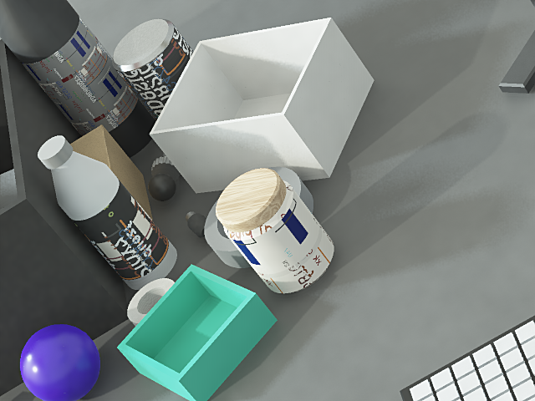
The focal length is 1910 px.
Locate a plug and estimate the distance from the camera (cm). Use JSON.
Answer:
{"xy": [196, 223], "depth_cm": 181.6}

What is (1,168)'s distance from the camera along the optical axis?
2.026m

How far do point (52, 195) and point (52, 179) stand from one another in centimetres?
3.4

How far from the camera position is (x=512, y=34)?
5.871ft

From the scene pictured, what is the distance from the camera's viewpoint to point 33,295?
176.5 cm

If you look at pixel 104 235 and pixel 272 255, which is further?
pixel 104 235

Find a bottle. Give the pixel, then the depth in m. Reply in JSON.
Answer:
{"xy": [108, 215], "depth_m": 1.763}

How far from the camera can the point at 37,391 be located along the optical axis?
1721 mm

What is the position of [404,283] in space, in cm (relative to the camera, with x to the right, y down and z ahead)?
(11.6, 7.1, 162.4)

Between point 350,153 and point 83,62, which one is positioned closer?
point 350,153

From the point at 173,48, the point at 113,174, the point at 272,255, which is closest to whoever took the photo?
the point at 272,255

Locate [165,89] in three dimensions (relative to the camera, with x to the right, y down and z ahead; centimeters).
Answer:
(-10.3, -11.1, 191.3)

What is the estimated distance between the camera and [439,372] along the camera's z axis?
4.935ft

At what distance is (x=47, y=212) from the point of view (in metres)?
1.741

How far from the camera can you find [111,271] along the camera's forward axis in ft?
6.003

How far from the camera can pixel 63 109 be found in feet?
6.448

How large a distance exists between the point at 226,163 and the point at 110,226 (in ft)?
0.443

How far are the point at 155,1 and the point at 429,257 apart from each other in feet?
2.270

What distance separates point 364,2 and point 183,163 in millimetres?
270
